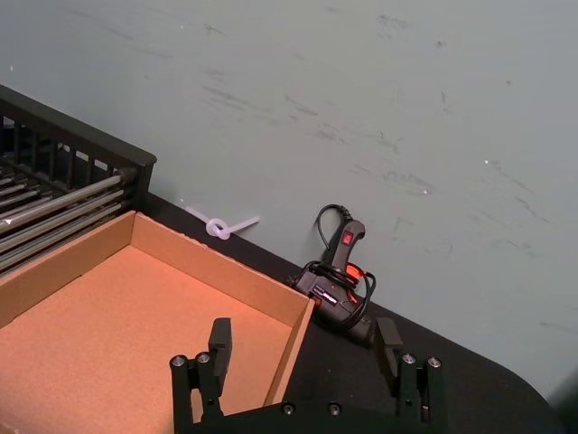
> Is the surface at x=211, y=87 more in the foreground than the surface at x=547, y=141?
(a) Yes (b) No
b
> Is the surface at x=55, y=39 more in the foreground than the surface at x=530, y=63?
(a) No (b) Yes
a
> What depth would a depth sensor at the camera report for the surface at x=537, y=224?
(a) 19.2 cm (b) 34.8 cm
b
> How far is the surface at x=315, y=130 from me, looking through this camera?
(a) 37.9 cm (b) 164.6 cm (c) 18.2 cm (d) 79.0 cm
a
